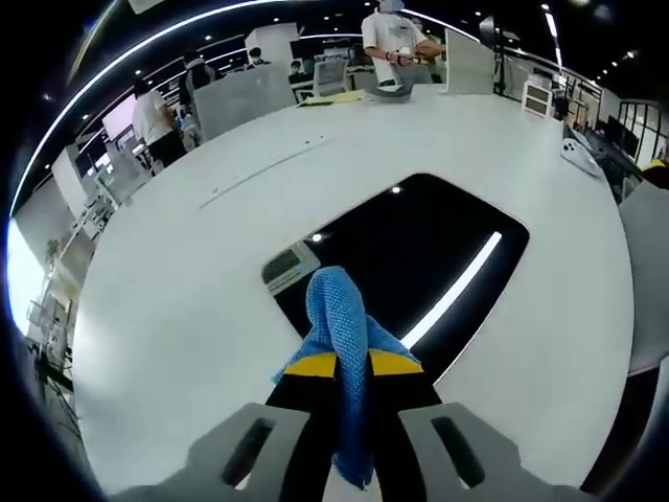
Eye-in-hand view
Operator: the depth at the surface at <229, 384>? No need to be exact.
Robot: The depth is 126 millimetres.
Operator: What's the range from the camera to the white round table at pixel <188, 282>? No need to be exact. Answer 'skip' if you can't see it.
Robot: Around 195 millimetres.
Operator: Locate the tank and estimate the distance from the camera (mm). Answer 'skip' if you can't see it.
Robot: skip
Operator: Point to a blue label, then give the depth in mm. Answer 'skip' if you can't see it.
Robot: skip
